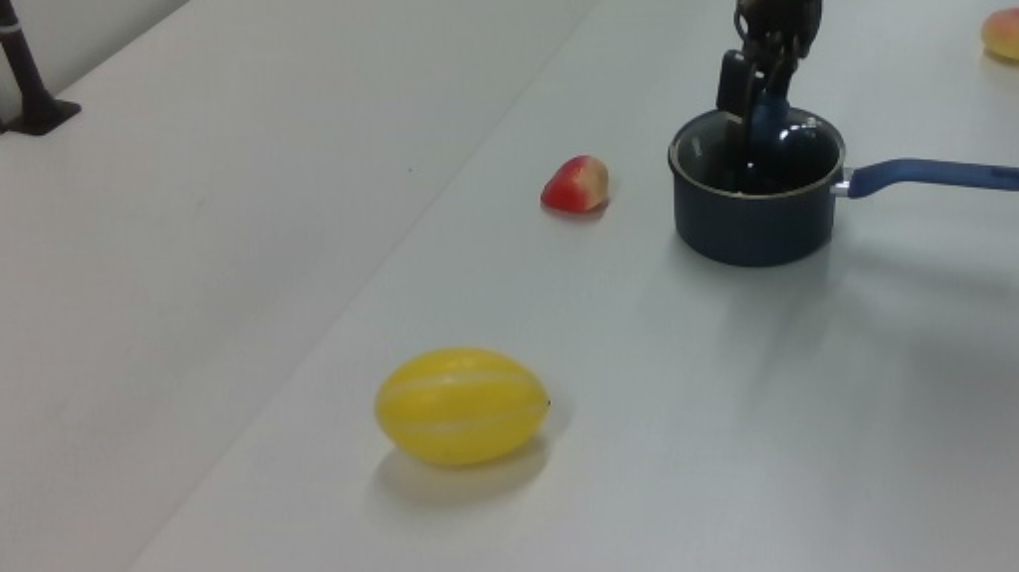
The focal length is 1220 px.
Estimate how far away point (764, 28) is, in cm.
106.1
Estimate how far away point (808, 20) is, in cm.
106.0
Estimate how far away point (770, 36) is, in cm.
107.0
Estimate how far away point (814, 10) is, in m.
1.059
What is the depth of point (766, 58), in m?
1.085
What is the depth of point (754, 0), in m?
1.052
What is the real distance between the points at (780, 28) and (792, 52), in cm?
7.4
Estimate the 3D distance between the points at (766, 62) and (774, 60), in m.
0.008
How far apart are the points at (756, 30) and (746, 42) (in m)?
0.015
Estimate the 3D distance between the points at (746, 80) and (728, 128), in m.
0.071
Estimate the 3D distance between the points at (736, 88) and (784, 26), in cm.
6.7
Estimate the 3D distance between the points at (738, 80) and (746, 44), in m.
0.034
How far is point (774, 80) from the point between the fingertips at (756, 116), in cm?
4.3
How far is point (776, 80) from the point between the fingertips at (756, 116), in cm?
4.3
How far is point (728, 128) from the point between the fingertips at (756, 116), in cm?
5.4
